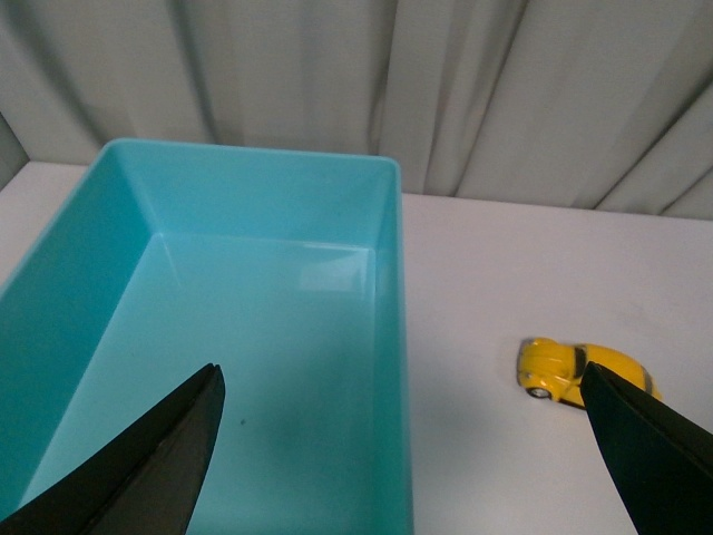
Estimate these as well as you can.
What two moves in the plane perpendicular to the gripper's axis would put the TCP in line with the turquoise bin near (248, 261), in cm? Left by 10.8 centimetres and down by 12.8 centimetres.
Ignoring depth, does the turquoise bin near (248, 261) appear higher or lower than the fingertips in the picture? Higher.
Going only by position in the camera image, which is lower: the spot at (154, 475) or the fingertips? The spot at (154, 475).
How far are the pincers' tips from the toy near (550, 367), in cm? Approximately 28.0 centimetres.
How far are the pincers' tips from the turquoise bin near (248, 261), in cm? Approximately 33.3 centimetres.
